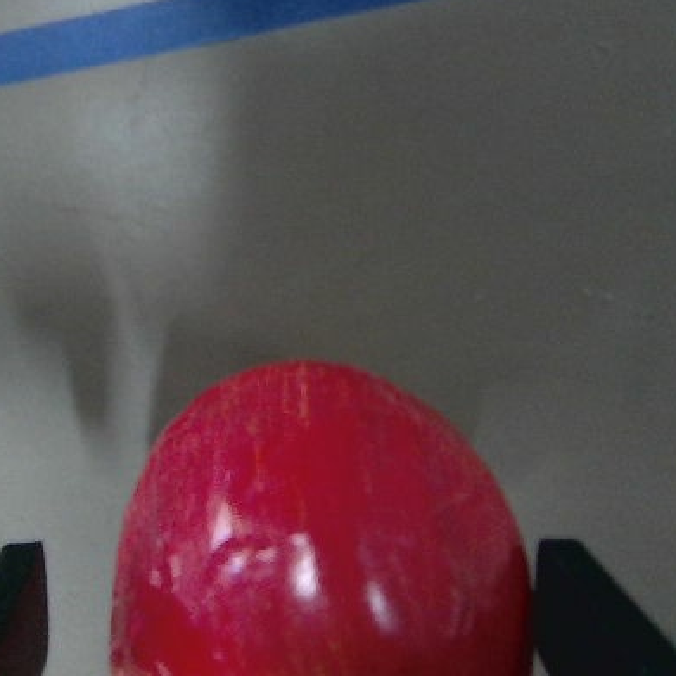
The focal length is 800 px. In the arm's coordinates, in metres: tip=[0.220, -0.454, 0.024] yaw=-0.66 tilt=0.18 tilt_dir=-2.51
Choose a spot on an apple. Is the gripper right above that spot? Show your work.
Apple: at (322, 519)
Spot straight below the gripper: (292, 481)
Offset right in the image ~ 0.004 m
Offset up in the image ~ 0.024 m (measured in the arm's xy plane; from this camera angle, the point appears below the landing spot)
Image right, in the arm's axes = (cos(yaw), sin(yaw)) = (cos(-0.66), sin(-0.66)) = (0.790, -0.613)
Image up, in the arm's axes = (-sin(yaw), cos(yaw)) = (0.613, 0.790)
Move = offset right * image right + offset up * image up = 0.004 * (0.790, -0.613) + 0.024 * (0.613, 0.790) = (0.018, 0.017) m
Target = tip + move = (0.220, -0.454) + (0.018, 0.017) = (0.238, -0.437) m
Distance to move = sqrt(0.018**2 + 0.017**2) = 0.025 m
Lined up (within 0.02 m)? 0.025 >= 0.02, so no
